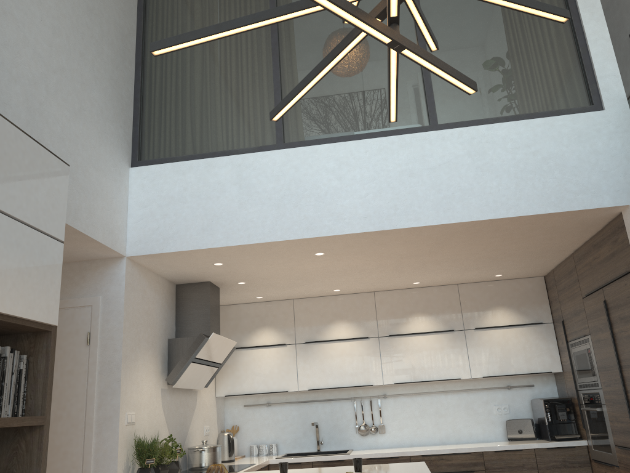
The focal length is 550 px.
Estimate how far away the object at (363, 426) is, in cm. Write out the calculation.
Endpoints: (370, 398), (370, 433)
True size ≈ 36.1 cm
Size in pixels = 433 − 398 = 35 px
Distance = focal length × true size / size in pixels = 550 × 36.1 / 35 = 567.3 cm
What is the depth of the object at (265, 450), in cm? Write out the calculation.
Endpoints: (249, 451), (277, 450)
True size ≈ 28.8 cm
Size in pixels = √((277 − 249)² + (451 − 450)²) = 28 px
Distance = focal length × true size / size in pixels = 550 × 28.8 / 28 = 565.7 cm
